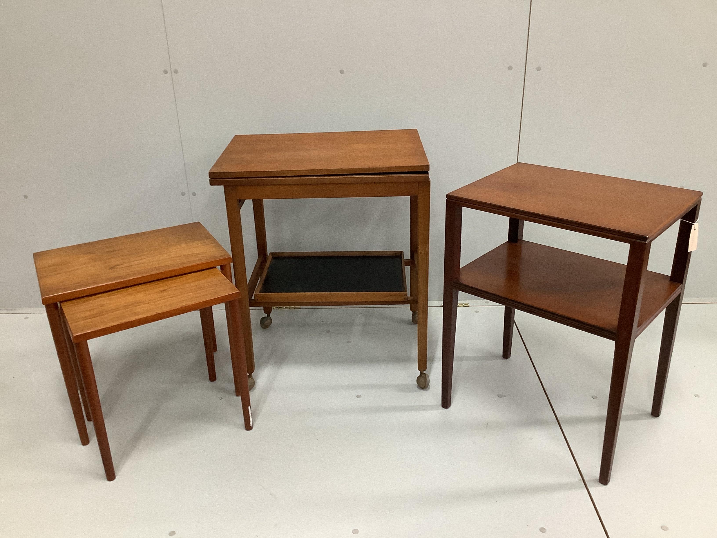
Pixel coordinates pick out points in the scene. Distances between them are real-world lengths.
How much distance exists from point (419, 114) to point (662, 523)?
1.54 metres

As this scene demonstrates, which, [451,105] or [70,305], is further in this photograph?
[451,105]

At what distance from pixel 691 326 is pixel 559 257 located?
90 centimetres

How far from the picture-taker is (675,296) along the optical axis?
153 centimetres

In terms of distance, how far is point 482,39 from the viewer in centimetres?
206

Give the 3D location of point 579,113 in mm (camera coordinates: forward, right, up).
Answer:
(2154, 843, 591)

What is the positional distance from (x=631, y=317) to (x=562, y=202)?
335 millimetres

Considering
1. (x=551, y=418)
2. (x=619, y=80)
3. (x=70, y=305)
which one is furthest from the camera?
(x=619, y=80)

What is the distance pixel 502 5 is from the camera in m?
2.01

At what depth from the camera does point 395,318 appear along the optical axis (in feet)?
7.75

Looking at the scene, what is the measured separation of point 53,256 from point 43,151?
75 cm

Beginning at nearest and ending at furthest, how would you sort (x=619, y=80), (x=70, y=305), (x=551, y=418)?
(x=70, y=305) → (x=551, y=418) → (x=619, y=80)

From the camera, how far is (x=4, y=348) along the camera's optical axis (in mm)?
2234

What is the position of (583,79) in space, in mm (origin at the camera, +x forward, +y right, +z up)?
(2104, 838, 707)

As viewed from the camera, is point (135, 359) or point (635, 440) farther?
point (135, 359)

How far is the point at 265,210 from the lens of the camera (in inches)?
92.7

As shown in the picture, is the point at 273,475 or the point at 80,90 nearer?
the point at 273,475

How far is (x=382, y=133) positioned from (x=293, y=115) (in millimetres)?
390

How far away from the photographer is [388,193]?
1.68 meters

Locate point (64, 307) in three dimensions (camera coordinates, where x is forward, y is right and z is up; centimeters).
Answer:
(148, -77, -10)

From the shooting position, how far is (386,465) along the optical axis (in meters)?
1.60

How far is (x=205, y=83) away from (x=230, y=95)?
0.10m

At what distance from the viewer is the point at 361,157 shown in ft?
5.72
